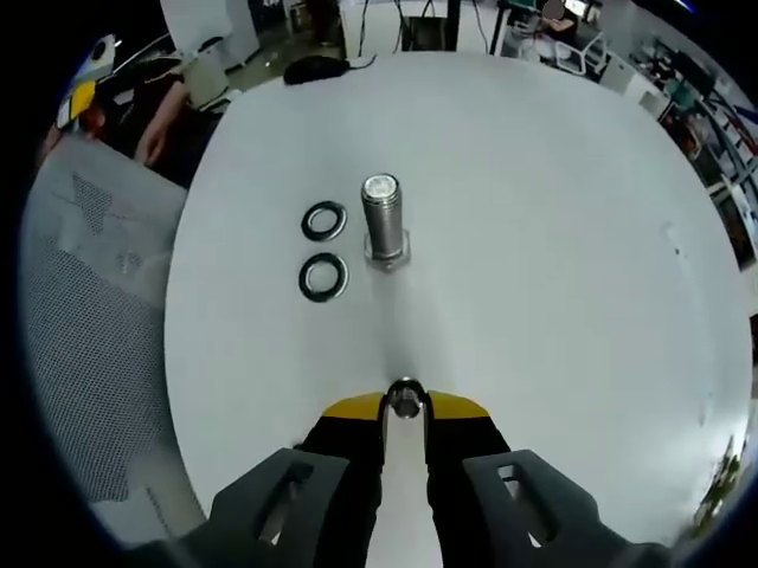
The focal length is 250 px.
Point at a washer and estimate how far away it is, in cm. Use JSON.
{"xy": [405, 400], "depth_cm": 12.0}
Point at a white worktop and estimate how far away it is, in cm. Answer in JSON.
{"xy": [533, 236], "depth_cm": 17.4}
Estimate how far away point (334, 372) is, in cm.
14.6
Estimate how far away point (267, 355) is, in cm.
15.1
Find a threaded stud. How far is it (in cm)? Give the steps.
Position in the image: (381, 219)
Edge pixels: (368, 224), (402, 221)
Apparent span = √((402 - 368)² + (224 - 221)²) = 34 px
Real span ≈ 1.8 cm
Depth = focal length × real span / apparent span = 250 × 1.8 / 34 = 13.2 cm
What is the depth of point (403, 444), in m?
0.129
